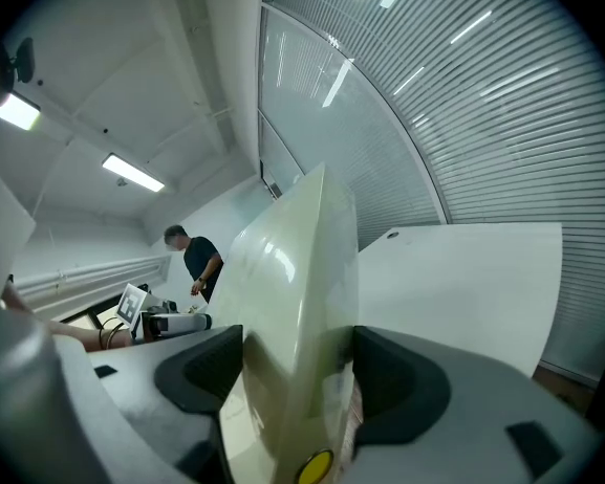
depth separation the surface at (363,322) to the surface at (240,160): 2.9 meters.
the surface at (386,112) depth from viewpoint: 0.5 meters.
camera distance the surface at (151,270) minus the surface at (372,319): 2.2 meters.
camera-to-surface at (160,174) distance: 2.3 meters.
